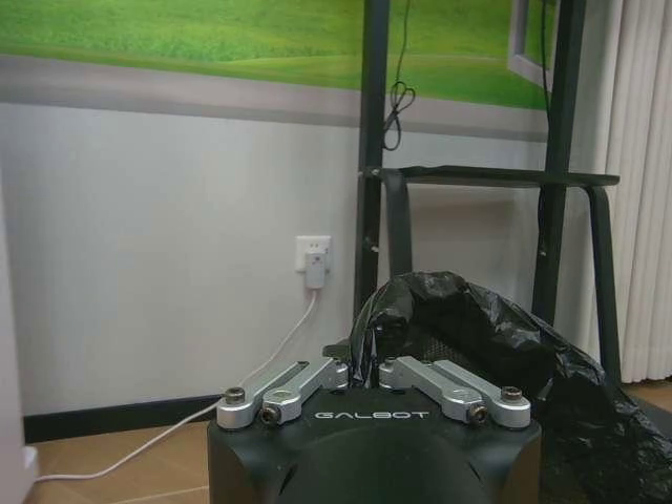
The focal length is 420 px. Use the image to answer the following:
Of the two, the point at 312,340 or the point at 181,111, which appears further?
the point at 312,340

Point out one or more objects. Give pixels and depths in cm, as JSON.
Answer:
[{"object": "wall socket", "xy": [303, 247], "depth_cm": 97.0}, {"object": "crumpled dark liner", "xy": [473, 331], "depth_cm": 28.3}]

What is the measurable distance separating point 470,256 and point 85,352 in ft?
3.121

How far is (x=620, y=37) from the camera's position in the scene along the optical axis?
3.300 ft

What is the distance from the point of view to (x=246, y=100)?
2.911 ft

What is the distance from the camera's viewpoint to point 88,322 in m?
0.863

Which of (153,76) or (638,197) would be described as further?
(638,197)

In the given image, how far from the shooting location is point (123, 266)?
0.866m

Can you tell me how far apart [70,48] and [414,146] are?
2.451 ft

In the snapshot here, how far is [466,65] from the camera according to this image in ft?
3.385

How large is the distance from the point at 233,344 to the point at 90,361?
0.297m

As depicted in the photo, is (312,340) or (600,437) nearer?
(600,437)

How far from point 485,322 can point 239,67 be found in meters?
0.806

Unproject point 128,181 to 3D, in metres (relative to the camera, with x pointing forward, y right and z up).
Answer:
(0.844, -0.428, 0.159)

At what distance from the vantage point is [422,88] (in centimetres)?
100.5

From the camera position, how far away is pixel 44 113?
782 millimetres

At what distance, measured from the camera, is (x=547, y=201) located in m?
1.043

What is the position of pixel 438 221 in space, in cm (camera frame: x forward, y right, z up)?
(107.3, 26.2, 9.7)
